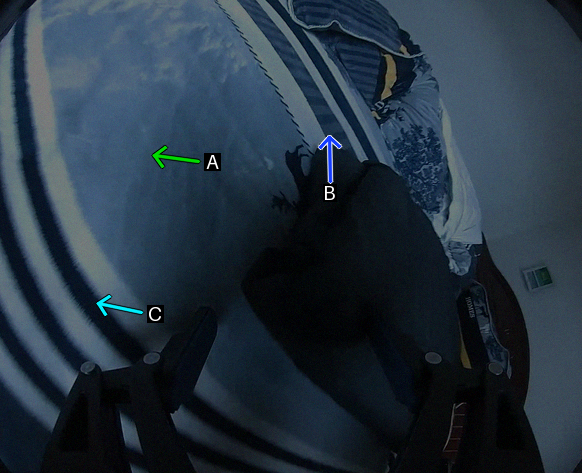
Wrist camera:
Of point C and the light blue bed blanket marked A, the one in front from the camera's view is point C.
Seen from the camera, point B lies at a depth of 33.9 cm.
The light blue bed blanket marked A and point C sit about 9.2 cm from each other.
